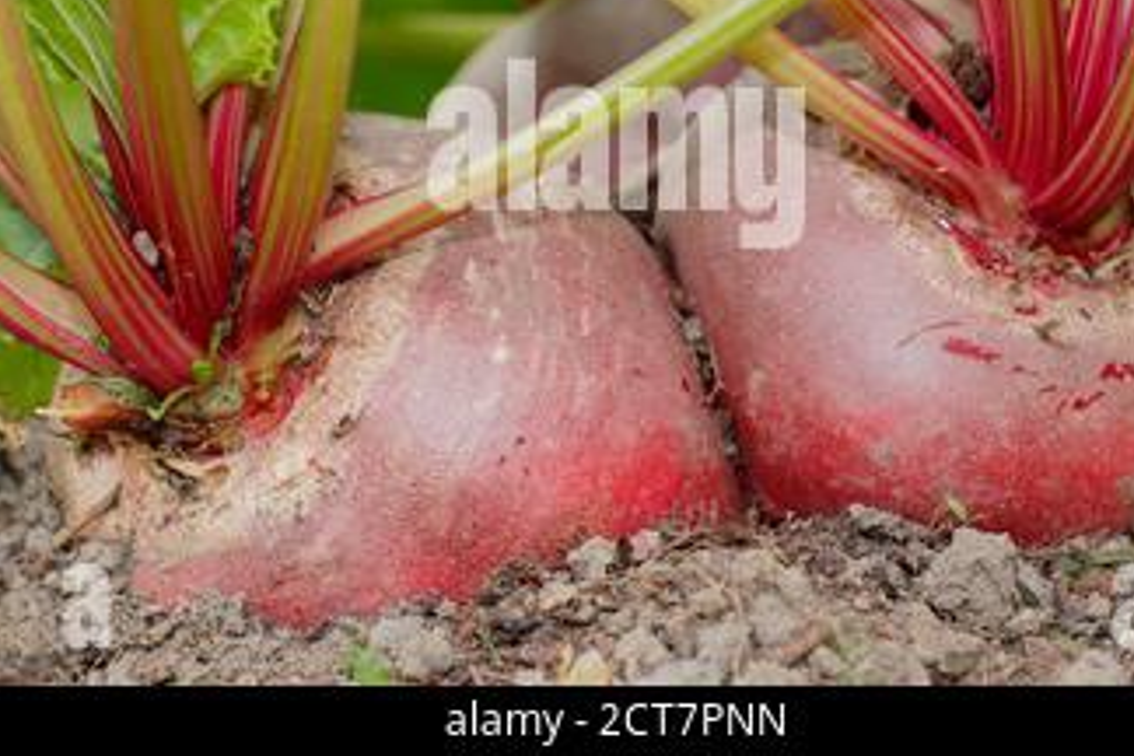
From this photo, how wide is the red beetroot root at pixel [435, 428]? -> 8.5 cm
